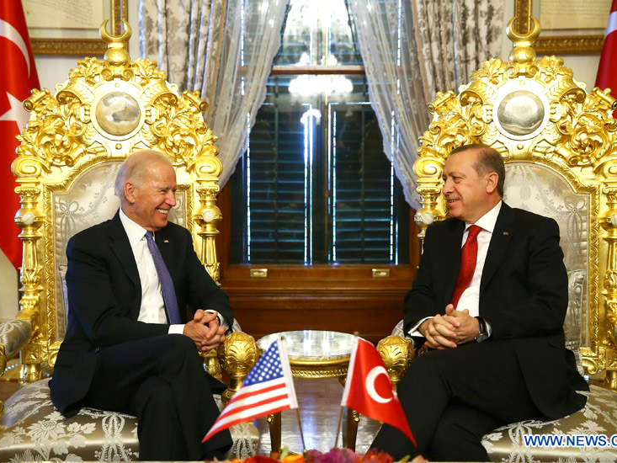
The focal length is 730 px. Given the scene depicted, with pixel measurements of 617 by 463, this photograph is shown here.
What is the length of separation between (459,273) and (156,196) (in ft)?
3.89

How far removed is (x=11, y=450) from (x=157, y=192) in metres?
1.02

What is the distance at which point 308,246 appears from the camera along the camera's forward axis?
196 inches

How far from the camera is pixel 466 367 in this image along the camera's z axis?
7.92 ft

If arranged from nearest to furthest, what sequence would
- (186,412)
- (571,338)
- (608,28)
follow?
(186,412)
(571,338)
(608,28)

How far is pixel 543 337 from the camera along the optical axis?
256cm

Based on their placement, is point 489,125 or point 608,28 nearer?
point 489,125

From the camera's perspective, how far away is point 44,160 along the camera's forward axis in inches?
122

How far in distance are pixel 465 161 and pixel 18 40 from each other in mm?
2899

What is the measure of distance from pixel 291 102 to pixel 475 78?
76.1 inches

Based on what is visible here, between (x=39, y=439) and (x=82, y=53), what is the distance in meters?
2.97

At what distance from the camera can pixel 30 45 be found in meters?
4.45

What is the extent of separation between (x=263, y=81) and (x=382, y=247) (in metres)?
1.37

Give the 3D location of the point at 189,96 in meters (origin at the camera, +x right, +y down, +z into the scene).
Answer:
(-0.51, -0.59, 3.16)

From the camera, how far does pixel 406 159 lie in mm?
4621

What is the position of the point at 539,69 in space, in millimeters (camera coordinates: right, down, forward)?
(981, -689, 3083)

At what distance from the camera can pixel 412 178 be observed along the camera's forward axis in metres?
4.59

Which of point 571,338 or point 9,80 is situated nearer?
point 571,338

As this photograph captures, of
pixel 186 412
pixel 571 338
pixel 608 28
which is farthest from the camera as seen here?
pixel 608 28

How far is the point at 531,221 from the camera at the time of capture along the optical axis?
275cm

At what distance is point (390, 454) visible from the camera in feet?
7.16

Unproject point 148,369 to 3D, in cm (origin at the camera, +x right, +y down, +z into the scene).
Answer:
(-53, 45, 241)

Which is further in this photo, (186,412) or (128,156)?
(128,156)
